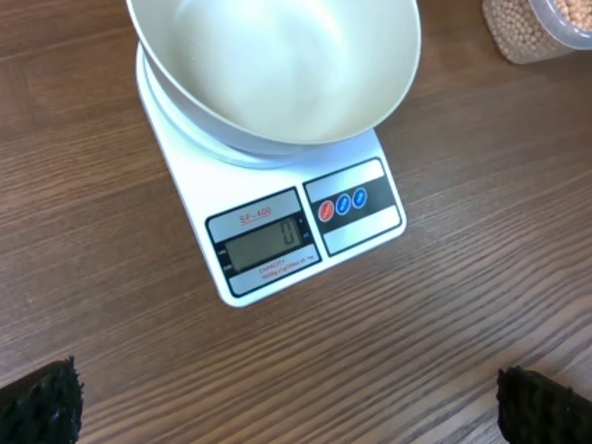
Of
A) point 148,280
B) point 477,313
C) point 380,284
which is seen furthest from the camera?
point 477,313

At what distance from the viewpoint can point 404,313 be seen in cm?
34.3

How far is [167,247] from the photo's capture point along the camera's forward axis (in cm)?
29.9

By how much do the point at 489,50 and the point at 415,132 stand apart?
5.09 inches

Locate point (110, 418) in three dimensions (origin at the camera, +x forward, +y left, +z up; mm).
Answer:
(268, 111, -118)

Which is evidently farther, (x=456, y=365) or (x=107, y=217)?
(x=456, y=365)

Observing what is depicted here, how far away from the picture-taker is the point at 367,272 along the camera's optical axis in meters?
0.340

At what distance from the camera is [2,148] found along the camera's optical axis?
0.280 meters

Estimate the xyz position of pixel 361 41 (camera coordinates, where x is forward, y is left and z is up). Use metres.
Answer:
(0.311, -0.045, 0.124)

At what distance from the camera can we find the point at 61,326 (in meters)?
0.270

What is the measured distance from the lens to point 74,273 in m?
0.278

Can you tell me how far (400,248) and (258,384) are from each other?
148mm

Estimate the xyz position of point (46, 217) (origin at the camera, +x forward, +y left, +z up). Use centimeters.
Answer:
(27.9, 15.4, 0.2)

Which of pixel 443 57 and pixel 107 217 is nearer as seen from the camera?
pixel 107 217

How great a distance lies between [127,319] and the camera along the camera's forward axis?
0.926 feet

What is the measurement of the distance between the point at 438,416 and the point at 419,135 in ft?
0.736

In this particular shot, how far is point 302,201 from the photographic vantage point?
313 millimetres

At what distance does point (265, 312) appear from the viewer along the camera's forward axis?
1.018ft

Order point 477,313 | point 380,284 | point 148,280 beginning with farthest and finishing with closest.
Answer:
point 477,313 > point 380,284 > point 148,280

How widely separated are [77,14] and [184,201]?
153mm

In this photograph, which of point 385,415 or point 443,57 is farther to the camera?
point 443,57

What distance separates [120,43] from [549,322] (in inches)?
16.05

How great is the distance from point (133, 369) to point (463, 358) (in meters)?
0.244
